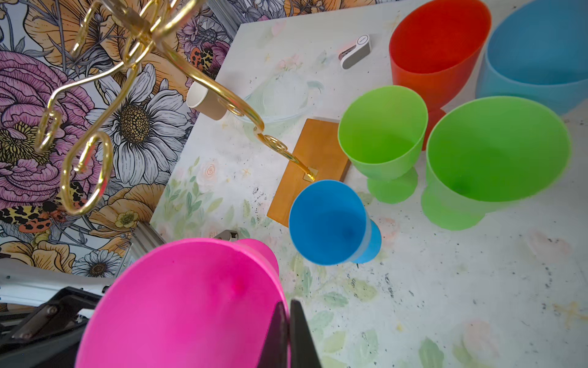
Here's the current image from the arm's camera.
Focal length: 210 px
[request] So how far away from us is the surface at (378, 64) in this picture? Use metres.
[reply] The surface at (378, 64) is at a depth of 0.410 metres.
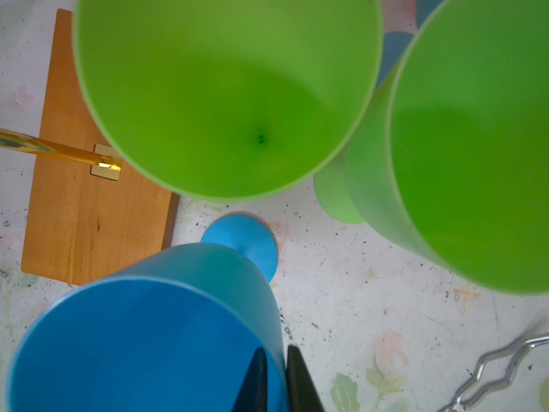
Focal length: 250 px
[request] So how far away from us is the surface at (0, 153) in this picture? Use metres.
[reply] The surface at (0, 153) is at a depth of 0.239 metres.
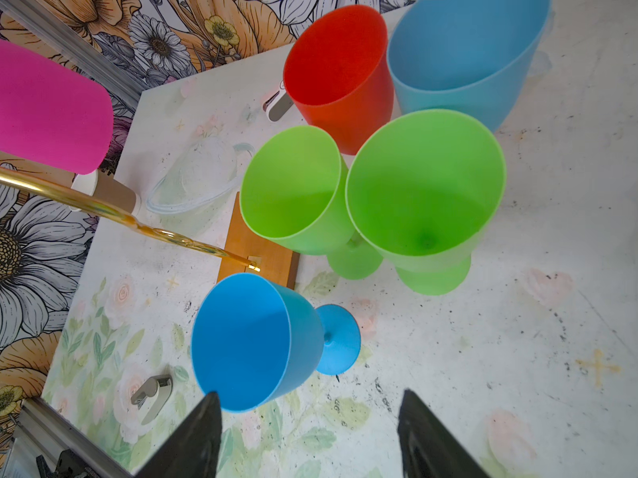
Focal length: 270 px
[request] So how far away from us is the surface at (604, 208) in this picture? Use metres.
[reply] The surface at (604, 208) is at a depth of 0.250 metres.
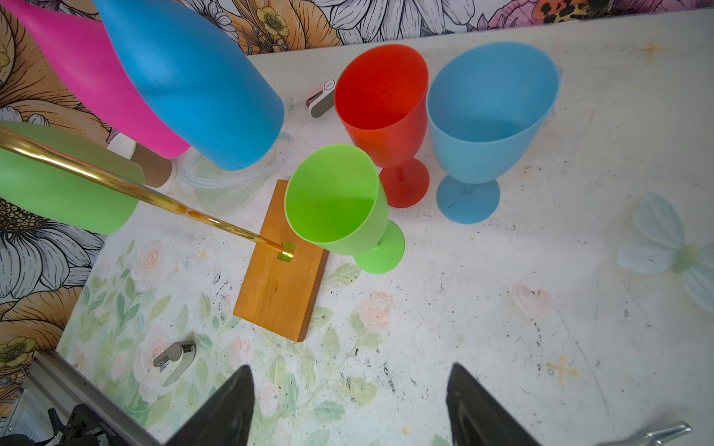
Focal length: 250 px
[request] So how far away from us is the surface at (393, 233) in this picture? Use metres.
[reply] The surface at (393, 233) is at a depth of 0.345 metres.
